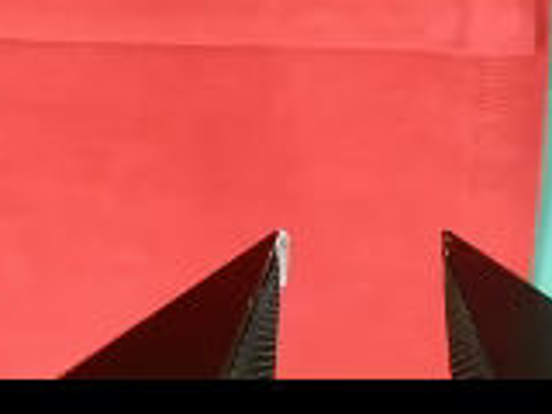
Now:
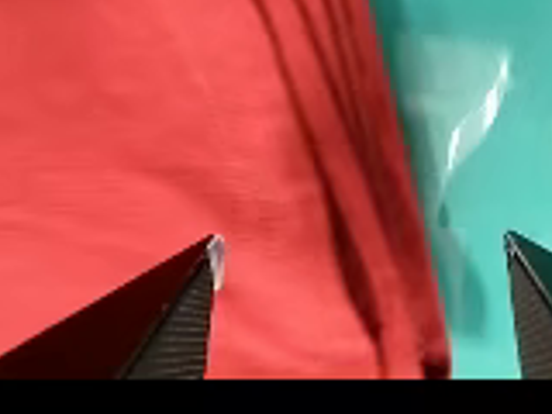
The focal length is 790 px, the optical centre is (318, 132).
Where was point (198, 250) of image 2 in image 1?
on the gripper
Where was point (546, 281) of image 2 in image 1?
on the gripper
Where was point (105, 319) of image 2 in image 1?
on the gripper
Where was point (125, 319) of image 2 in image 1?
on the gripper
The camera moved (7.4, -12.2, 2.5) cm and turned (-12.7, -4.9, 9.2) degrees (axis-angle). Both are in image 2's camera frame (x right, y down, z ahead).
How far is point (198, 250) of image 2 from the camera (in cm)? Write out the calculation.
Match in image 1: it moves with the camera, so can't triangulate
Estimated depth: about 15.9 cm
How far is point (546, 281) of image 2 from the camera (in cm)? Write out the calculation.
Match in image 1: it moves with the camera, so can't triangulate
Estimated depth: about 13.8 cm
